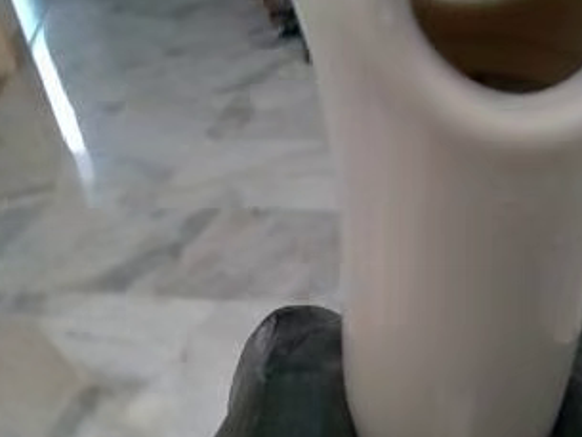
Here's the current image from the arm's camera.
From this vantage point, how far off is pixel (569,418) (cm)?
Approximately 6.7 centimeters.
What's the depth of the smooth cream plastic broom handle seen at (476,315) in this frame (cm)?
Approximately 5.9 centimeters.
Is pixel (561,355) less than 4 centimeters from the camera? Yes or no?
No.
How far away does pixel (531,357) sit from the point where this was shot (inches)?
Approximately 2.4 inches.
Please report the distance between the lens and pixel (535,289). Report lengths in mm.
Approximately 58 millimeters.
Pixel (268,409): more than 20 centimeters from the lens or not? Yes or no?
No.
